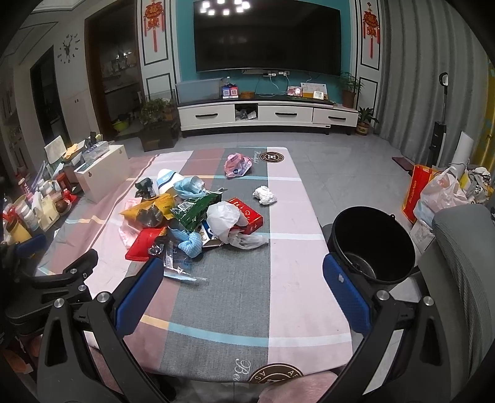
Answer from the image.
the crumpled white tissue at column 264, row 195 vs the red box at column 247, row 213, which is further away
the crumpled white tissue
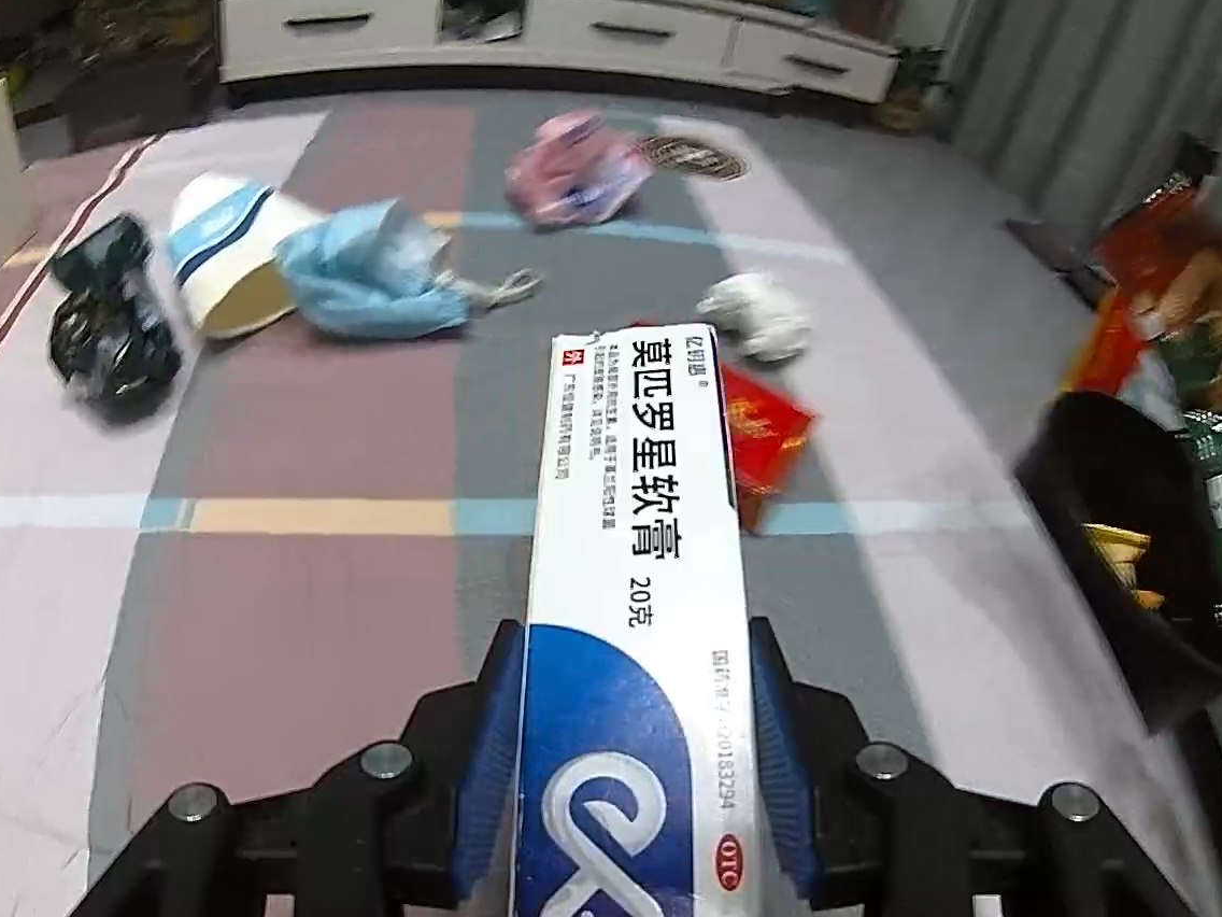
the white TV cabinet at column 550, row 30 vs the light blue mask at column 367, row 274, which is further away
the white TV cabinet
